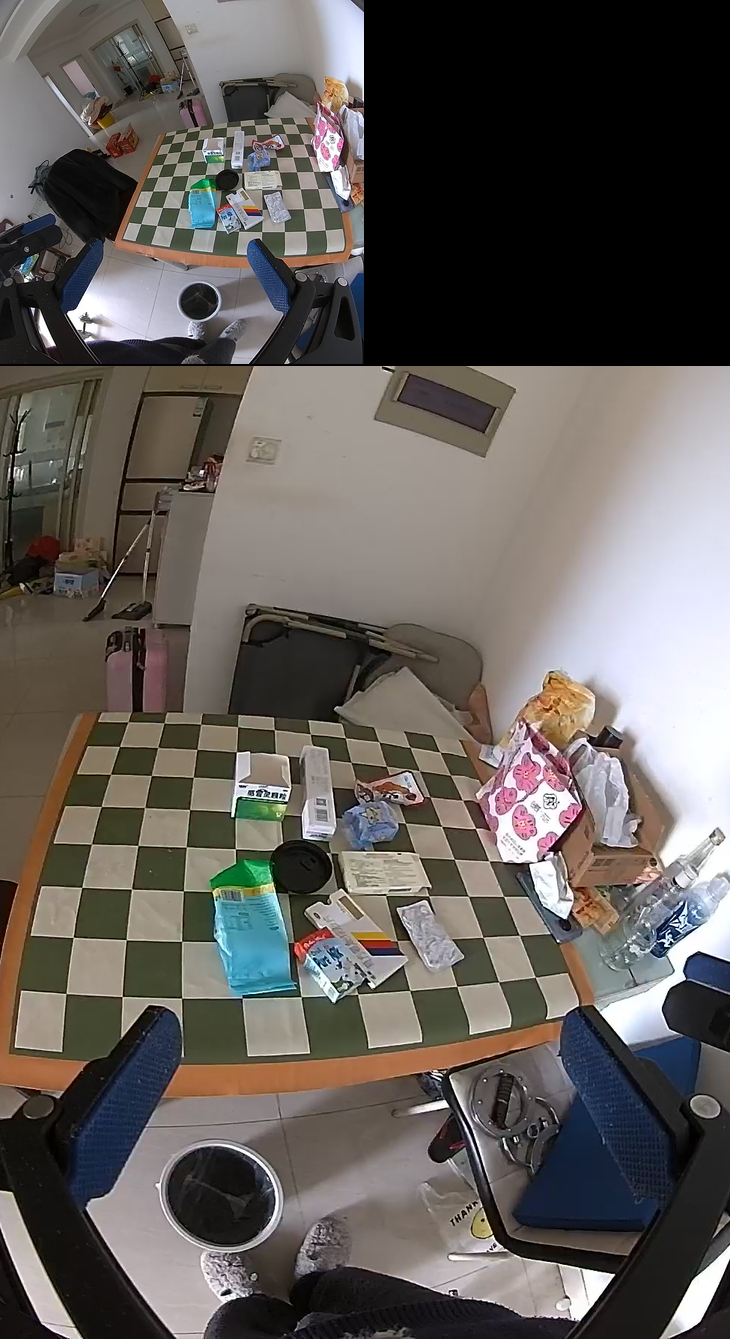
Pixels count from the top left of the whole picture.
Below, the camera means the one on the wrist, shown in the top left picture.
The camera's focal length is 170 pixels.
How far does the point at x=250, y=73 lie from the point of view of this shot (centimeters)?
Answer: About 116.2 cm.
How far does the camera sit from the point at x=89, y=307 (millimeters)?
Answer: Maybe 1134 mm.
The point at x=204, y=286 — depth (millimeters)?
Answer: That's 868 mm.
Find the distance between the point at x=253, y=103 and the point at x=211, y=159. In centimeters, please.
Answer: About 93.2 cm.
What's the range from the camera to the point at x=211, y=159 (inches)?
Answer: Its depth is about 28.5 in.
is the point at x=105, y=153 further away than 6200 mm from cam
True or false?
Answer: false
